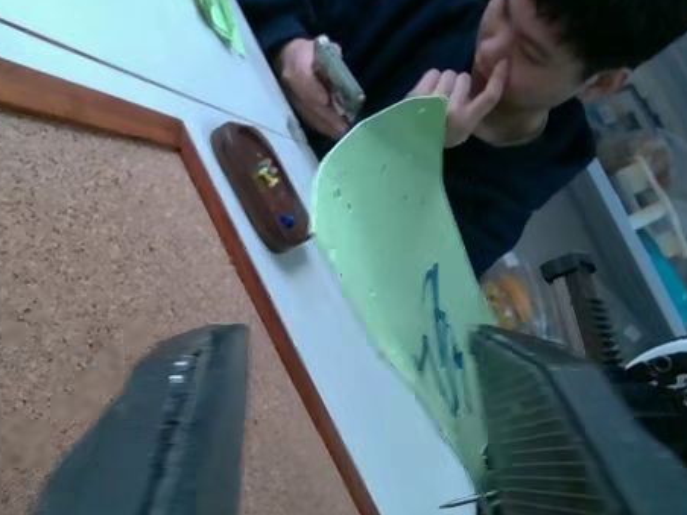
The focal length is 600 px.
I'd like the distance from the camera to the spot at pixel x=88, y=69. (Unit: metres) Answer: 0.260 m, roughly.
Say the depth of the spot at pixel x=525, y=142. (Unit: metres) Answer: 0.780 m or so.
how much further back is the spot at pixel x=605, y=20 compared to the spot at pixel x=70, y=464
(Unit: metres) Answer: The spot at pixel x=605, y=20 is farther by 0.532 m.
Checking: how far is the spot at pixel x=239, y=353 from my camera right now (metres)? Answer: About 0.101 m from the camera.
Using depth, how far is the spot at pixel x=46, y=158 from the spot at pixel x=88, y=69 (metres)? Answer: My estimate is 0.093 m.
